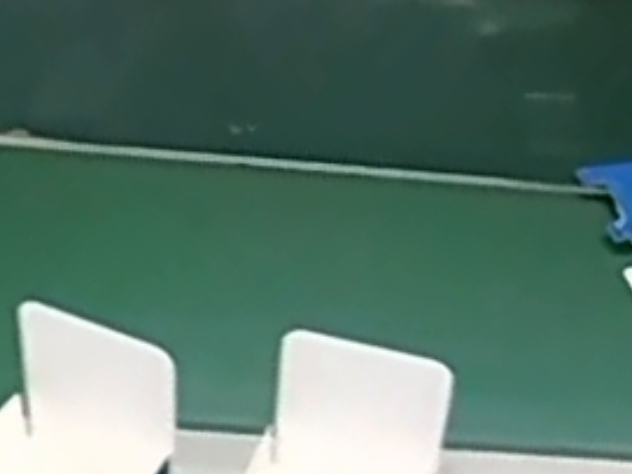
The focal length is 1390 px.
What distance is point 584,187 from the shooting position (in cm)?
96.6

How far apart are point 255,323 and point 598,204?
0.254 m

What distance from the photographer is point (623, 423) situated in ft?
2.780

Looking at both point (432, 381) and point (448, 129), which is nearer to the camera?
point (432, 381)

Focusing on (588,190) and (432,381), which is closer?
(432,381)

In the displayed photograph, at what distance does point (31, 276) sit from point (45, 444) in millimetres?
251

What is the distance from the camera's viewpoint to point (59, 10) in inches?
42.19

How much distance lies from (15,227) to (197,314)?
133 millimetres

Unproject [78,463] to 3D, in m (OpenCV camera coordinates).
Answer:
(-0.114, 0.108, 0.668)

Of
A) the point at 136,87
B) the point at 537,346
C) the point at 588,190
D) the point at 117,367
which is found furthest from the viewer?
the point at 136,87

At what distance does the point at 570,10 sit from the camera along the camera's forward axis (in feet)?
3.615

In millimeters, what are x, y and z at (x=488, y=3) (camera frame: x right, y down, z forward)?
(136, -183, 1102)

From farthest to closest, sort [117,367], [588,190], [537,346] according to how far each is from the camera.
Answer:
[588,190] → [537,346] → [117,367]

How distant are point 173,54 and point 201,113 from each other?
0.171 feet

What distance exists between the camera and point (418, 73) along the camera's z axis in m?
1.054

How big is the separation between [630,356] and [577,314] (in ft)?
0.142

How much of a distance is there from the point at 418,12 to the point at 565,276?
0.288 metres

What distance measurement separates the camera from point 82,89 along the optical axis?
1.056 m

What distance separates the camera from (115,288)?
0.896 meters

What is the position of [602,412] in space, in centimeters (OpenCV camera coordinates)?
(17.7, 10.8, 85.1)

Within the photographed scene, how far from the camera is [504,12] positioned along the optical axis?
109.1 centimetres

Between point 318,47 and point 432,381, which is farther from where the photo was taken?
point 318,47

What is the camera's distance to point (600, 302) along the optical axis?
894mm
